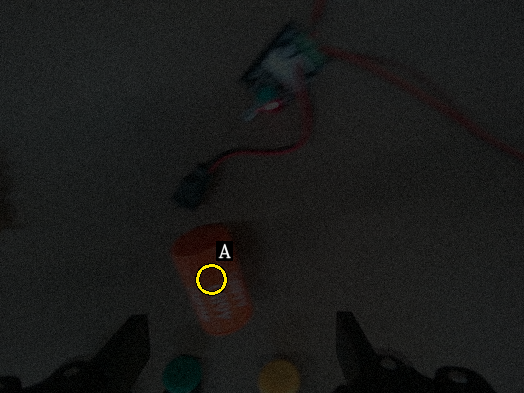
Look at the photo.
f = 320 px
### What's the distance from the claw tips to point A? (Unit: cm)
7.9 centimeters

